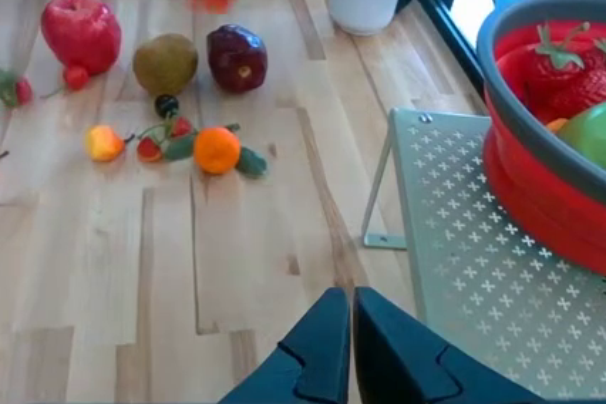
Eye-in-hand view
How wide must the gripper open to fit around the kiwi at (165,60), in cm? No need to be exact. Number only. 7
